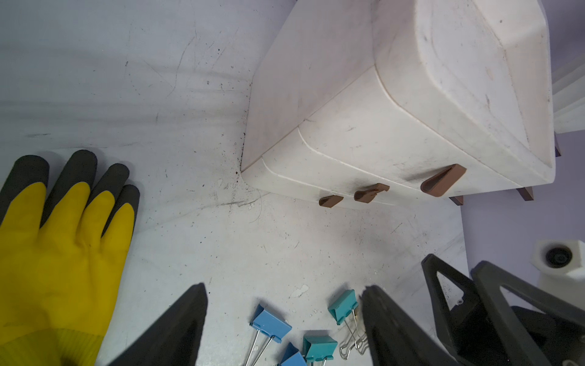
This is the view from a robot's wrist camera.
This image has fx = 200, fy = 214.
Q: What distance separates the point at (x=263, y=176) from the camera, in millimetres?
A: 260
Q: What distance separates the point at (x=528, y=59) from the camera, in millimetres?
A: 255
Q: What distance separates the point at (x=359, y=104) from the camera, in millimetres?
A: 128
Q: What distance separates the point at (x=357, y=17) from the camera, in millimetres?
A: 137
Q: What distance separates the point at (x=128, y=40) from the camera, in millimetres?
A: 266
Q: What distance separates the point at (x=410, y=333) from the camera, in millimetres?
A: 66
